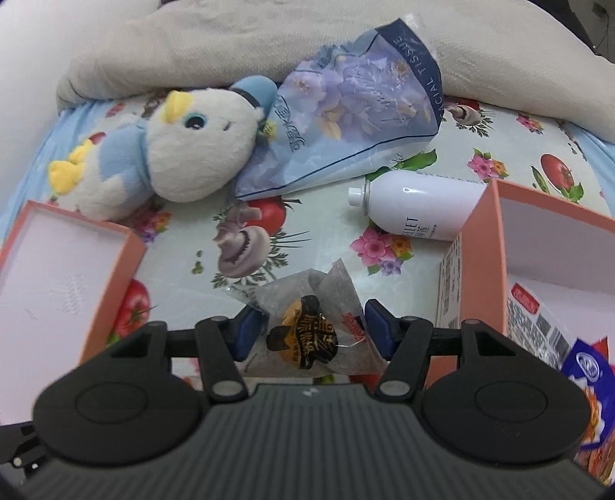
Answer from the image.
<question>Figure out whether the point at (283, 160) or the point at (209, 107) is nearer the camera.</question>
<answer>That's the point at (209, 107).</answer>
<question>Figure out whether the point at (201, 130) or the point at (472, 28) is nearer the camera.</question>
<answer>That's the point at (201, 130).</answer>
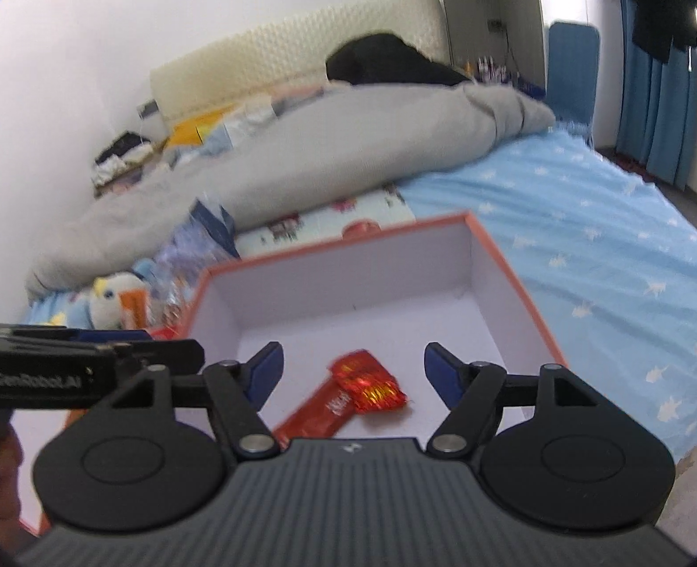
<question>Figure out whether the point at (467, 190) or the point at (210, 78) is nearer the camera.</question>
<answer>That's the point at (467, 190).</answer>
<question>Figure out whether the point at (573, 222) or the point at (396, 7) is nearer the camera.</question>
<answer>That's the point at (573, 222).</answer>
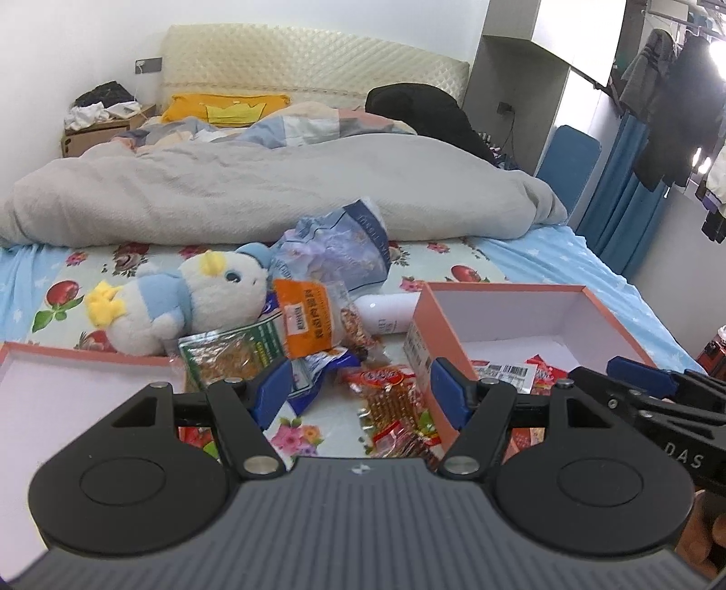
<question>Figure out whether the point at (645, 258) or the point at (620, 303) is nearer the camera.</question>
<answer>That's the point at (620, 303).</answer>
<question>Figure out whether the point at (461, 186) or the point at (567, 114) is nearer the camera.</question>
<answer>That's the point at (461, 186).</answer>
